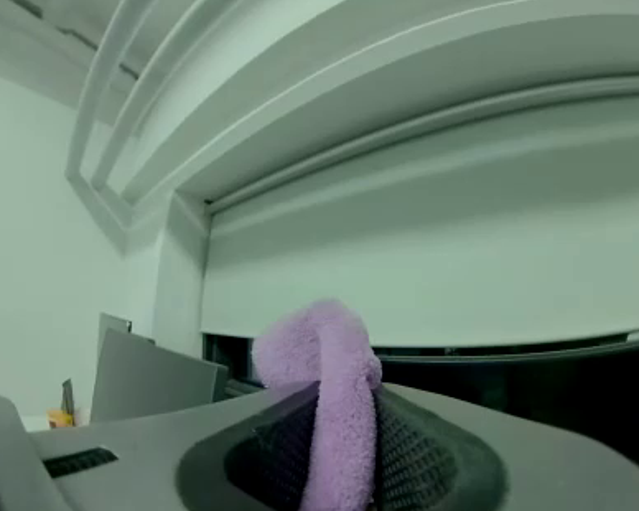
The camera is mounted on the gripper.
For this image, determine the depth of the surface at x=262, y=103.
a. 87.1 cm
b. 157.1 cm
a.
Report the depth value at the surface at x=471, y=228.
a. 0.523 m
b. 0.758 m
a.
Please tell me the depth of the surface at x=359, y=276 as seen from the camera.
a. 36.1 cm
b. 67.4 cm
b.
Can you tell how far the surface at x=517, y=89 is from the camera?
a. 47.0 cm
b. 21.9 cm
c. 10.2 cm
a.
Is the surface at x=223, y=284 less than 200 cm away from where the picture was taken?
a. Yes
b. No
a.
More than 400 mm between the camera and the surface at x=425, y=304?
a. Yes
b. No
a.
